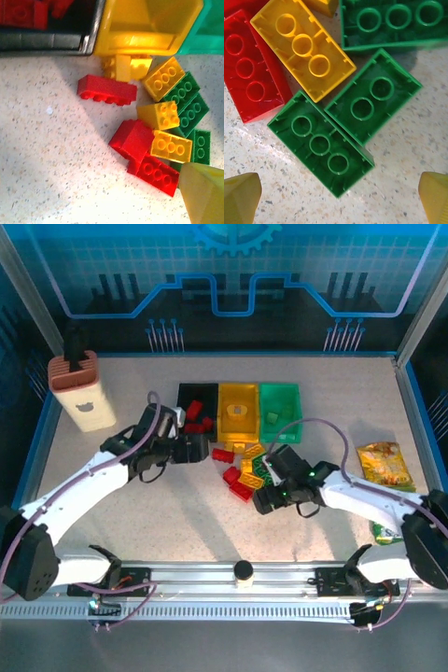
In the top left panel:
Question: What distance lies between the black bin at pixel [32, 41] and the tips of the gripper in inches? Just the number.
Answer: 5.7

